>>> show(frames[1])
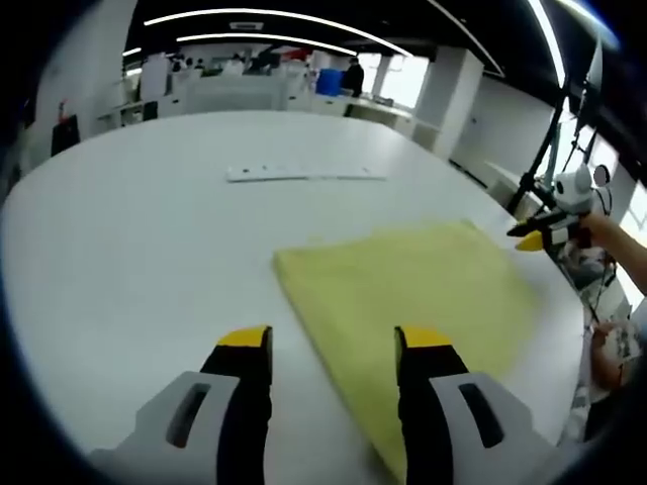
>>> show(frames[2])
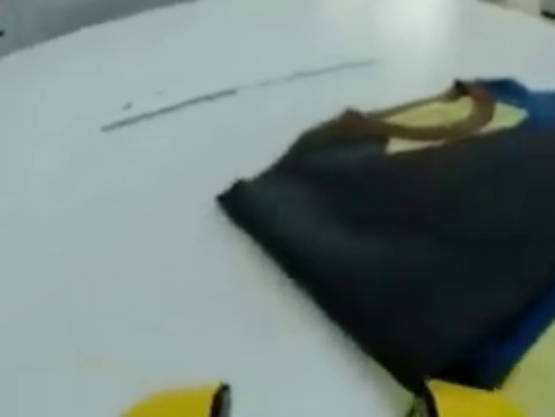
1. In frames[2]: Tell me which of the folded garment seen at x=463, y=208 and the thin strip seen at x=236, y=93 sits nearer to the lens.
The folded garment
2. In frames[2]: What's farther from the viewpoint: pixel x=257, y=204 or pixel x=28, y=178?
Pixel x=28, y=178
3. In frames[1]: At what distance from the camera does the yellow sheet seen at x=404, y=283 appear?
0.209 m
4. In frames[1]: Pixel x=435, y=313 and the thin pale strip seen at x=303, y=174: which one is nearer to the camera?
Pixel x=435, y=313
